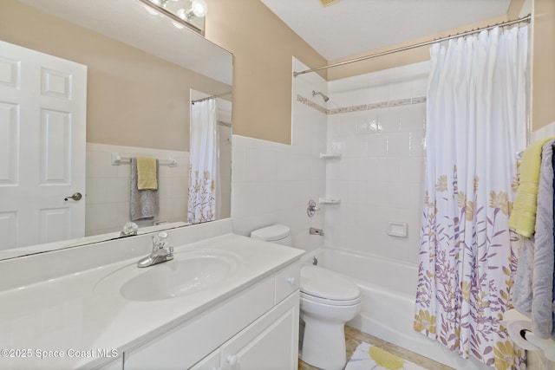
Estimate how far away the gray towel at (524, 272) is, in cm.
81.3
